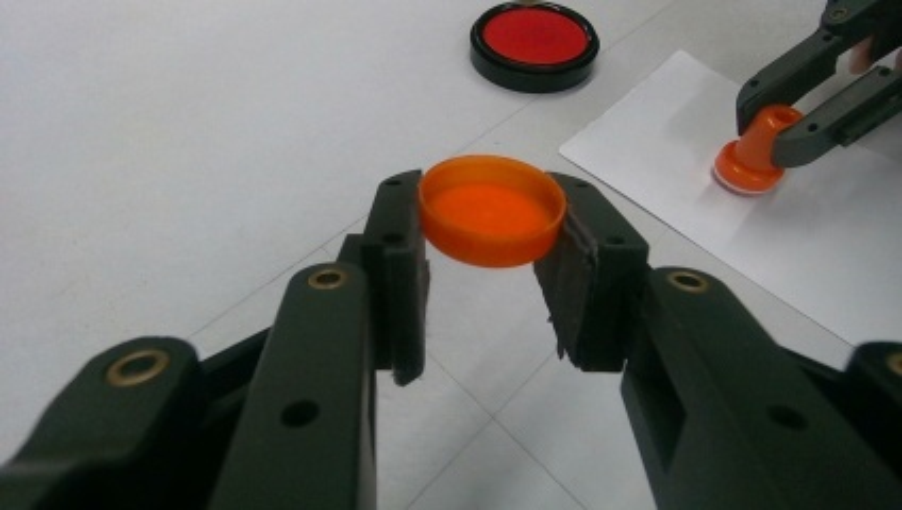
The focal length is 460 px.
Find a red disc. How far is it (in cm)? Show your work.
Position in the image: (535, 37)
Edge pixels: (483, 37), (586, 37)
Size in pixels = 586 - 483 = 103 px
Real size: about 5.5 cm
Distance from the camera = focal length * real size / size in pixels = 460 * 5.5 / 103 = 24.6 cm
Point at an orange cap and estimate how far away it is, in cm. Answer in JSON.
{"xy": [747, 175], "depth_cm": 19.3}
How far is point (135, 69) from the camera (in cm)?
24.5
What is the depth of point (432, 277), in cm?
17.5
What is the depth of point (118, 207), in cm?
19.1
